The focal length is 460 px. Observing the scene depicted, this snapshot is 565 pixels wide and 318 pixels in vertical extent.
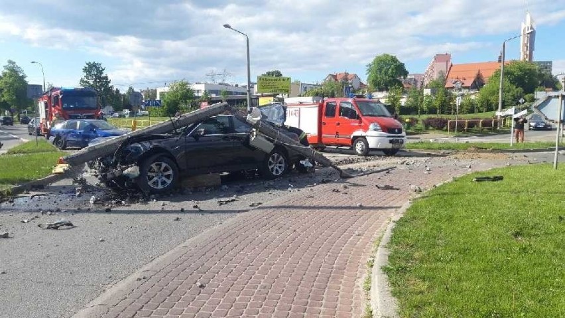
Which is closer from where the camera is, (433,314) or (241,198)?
(433,314)

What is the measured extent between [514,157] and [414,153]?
13.0 feet

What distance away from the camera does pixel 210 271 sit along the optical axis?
16.7 ft

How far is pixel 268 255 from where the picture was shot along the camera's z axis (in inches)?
220

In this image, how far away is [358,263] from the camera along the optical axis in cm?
540

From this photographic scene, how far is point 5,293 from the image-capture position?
4.58m

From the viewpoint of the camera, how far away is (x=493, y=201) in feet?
24.4

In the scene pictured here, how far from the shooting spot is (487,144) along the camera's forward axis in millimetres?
21594

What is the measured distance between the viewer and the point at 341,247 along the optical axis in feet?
19.7

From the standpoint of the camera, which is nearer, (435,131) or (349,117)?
(349,117)

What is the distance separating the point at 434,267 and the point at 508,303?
1.00 m

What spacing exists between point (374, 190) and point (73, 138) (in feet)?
61.7

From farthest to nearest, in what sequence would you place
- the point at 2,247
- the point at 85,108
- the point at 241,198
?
the point at 85,108
the point at 241,198
the point at 2,247

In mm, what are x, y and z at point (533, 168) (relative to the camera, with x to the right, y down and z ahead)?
(6345, 235, 11656)

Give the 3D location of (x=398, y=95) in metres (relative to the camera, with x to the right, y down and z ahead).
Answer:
(12.95, -7.08, 51.31)

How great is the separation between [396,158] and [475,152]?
3.78 meters

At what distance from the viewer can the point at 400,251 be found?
17.1 ft

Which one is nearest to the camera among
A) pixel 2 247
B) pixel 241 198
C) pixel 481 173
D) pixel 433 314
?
pixel 433 314

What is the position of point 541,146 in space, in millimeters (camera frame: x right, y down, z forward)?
(11460, -558, 20406)

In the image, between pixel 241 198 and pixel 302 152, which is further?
pixel 302 152

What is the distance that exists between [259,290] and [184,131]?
6.40 meters

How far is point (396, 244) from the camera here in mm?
5516

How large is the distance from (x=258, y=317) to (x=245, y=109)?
8412 mm
